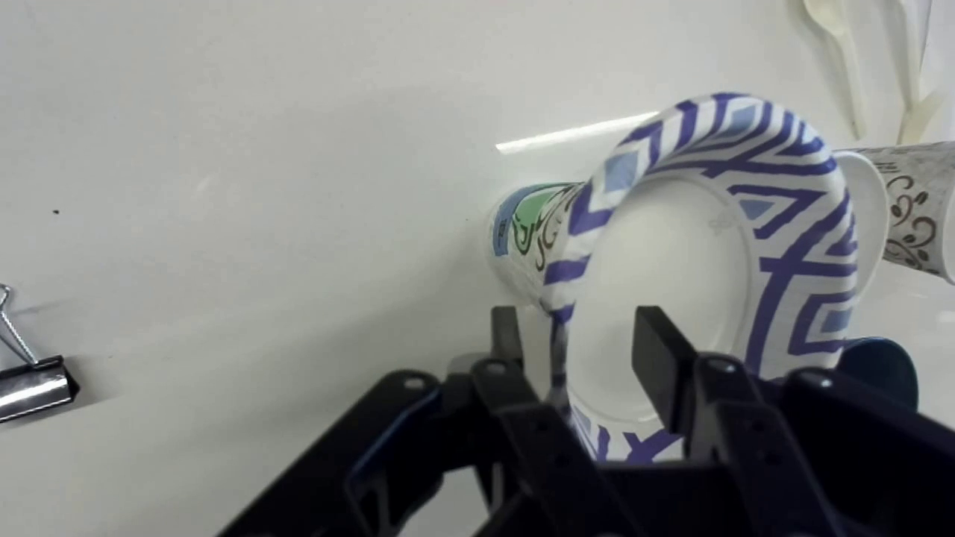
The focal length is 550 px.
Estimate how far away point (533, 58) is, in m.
0.293
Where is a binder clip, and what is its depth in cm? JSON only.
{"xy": [38, 385], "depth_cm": 22.6}
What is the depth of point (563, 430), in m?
0.096
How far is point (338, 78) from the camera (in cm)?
25.6
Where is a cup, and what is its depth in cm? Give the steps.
Position in the image: (916, 166)
Endpoints: (904, 146), (904, 265)
Apparent span = 265 − 146 = 119 px
Actual span ≈ 7.2 cm
Distance from the camera = focal length × actual span ÷ apparent span = 550 × 7.2 ÷ 119 = 33.3 cm
